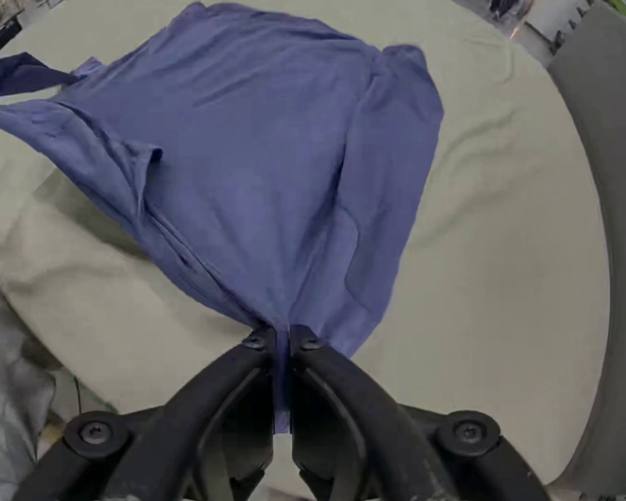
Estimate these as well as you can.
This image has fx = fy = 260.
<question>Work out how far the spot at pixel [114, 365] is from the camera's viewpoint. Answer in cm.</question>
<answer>17.8 centimetres, roughly.</answer>
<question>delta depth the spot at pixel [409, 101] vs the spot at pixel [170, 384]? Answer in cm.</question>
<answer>The spot at pixel [409, 101] is farther by 5.2 centimetres.</answer>
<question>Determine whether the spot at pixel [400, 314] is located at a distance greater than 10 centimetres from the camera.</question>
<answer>Yes</answer>
